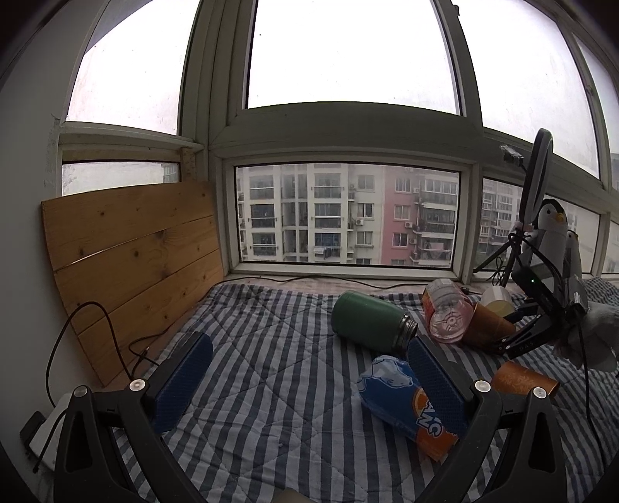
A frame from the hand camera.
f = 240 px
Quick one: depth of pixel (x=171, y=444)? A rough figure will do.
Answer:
16 centimeters
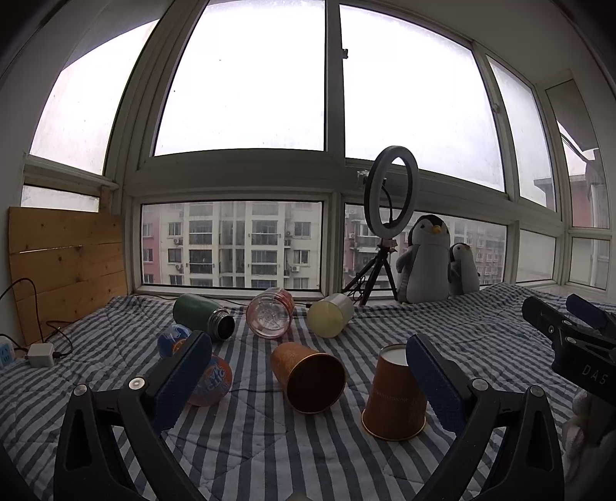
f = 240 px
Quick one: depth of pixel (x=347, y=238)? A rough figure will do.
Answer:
76 centimeters
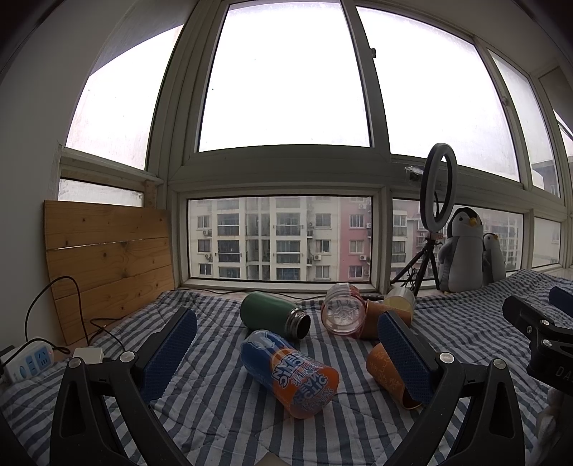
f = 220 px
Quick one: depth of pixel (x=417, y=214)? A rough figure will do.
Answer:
67 centimeters
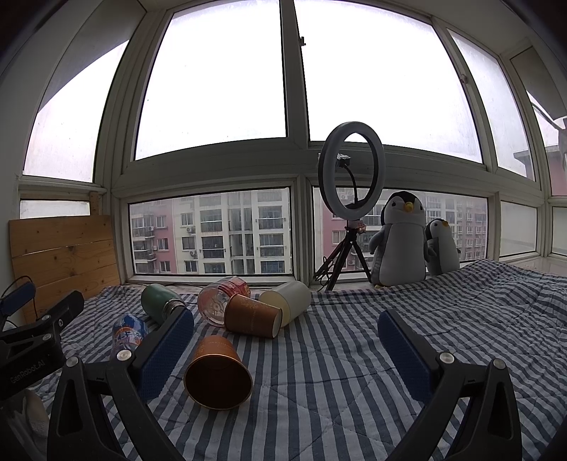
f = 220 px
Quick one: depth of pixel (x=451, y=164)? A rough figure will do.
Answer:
60 centimeters
